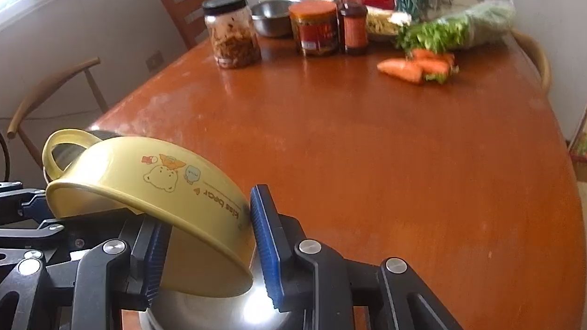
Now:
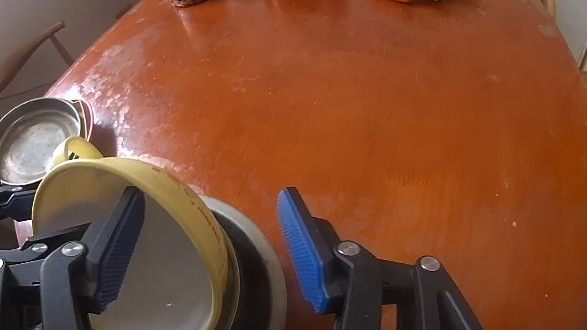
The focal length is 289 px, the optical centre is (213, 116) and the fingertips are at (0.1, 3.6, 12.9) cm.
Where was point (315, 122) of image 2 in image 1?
[339, 179]
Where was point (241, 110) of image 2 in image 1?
[281, 166]
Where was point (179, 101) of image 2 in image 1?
[229, 153]
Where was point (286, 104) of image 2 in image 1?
[316, 163]
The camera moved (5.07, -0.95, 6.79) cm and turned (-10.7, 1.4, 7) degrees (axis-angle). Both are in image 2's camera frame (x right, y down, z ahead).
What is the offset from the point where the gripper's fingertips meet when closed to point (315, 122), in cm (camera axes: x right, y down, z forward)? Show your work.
Same point in image 1: (339, 179)
Lens distortion: too large to triangulate
Estimated depth ~ 24.6 cm
Right of the camera ~ 9.1 cm
Down from the camera ~ 0.5 cm
From the fingertips = (right, down, depth) - fingertips = (9.1, 0.5, 24.6) - (0.1, 3.6, 12.9) = (9.0, -3.1, 11.7) cm
Would the fingertips close on that exact spot? no
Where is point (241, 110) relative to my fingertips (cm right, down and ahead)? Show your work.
Same point in image 1: (281, 166)
Lens distortion: too large to triangulate
Estimated depth ~ 28.5 cm
Right of the camera = (x - centre x) * depth / focal length = (241 - 213) * 28.5 / 289 = 2.8 cm
Down from the camera = (y - centre y) * depth / focal length = (110 - 116) * 28.5 / 289 = -0.6 cm
From the fingertips = (right, down, depth) - fingertips = (2.8, -0.6, 28.5) - (0.1, 3.6, 12.9) = (2.7, -4.2, 15.6) cm
Would the fingertips close on that exact spot? no
